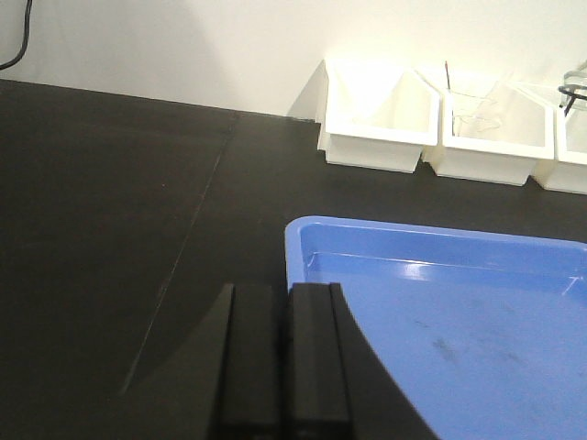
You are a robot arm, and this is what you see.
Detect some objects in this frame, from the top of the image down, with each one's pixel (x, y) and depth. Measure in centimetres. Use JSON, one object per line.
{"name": "white plastic bin", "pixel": [371, 114], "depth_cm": 81.1}
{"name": "white plastic bin", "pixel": [492, 131], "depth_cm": 74.6}
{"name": "white plastic bin", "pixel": [567, 171], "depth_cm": 66.5}
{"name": "blue plastic tray", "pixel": [484, 335], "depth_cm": 37.9}

